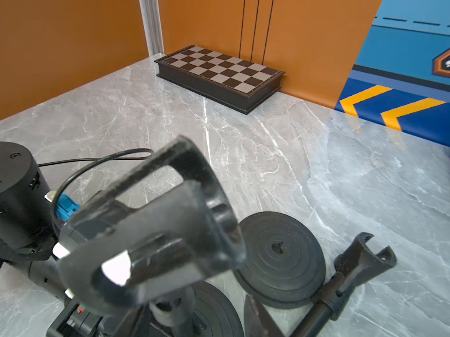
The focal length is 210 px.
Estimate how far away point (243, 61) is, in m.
0.57
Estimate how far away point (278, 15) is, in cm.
48.1
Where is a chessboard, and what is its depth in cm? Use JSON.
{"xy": [233, 81], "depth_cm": 49.8}
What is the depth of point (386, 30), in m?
0.39
